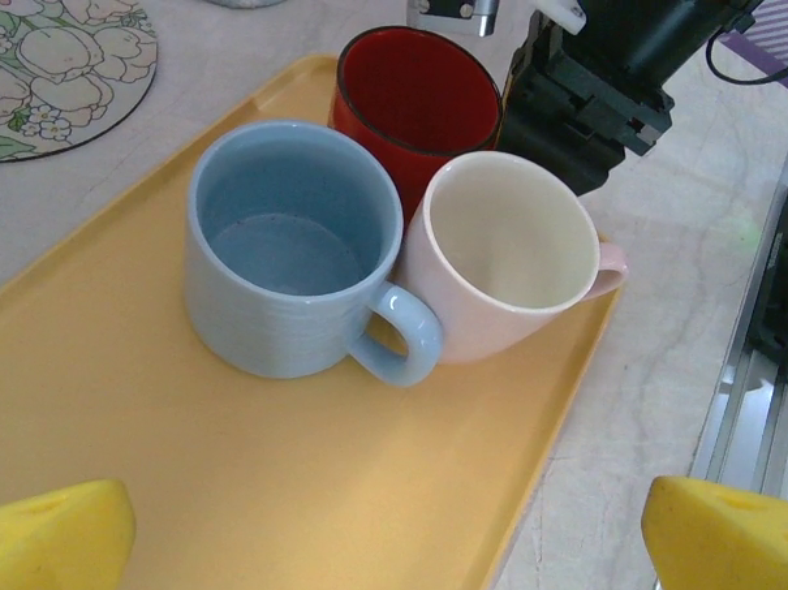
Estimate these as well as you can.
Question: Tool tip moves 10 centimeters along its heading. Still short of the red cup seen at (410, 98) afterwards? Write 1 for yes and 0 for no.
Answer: 1

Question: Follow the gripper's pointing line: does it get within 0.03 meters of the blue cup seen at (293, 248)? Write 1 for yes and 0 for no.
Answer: 0

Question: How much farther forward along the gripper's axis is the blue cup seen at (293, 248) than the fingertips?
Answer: around 21.2 centimeters

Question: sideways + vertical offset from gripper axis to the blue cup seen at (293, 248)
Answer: 5.1 centimeters left / 2.2 centimeters down

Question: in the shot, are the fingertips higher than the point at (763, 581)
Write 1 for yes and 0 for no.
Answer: 1

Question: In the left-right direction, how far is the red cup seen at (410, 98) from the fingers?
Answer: 1.5 centimeters right

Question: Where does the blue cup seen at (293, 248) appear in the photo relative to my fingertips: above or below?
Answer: above

